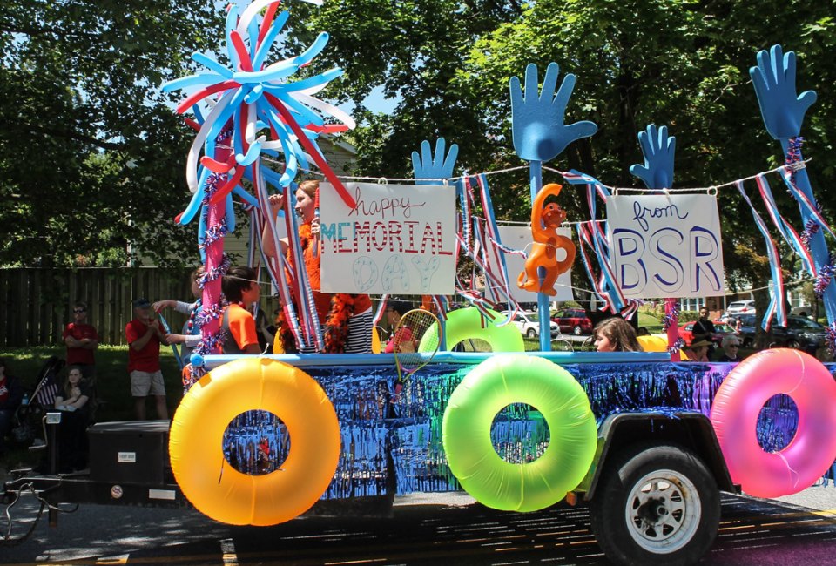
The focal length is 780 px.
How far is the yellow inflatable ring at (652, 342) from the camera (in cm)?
666.8
